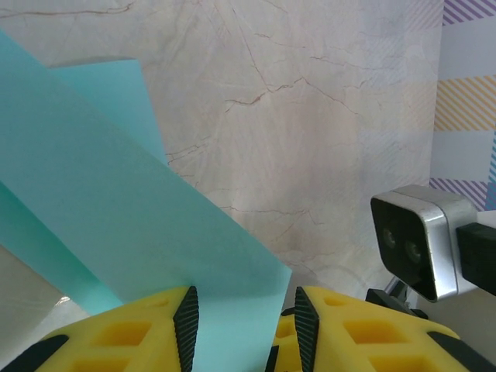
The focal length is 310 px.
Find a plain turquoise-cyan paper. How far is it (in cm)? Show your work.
Position in the image: (138, 226)
Edges: (80, 259), (164, 166)
Apparent size = √((164 − 80)² + (259 − 166)²) = 125 px
Real size ≈ 3.8 cm
Depth = focal length × real size / apparent size = 310 × 3.8 / 125 = 9.4 cm
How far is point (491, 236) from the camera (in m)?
0.11
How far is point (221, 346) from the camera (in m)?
0.12
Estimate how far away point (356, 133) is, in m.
0.26
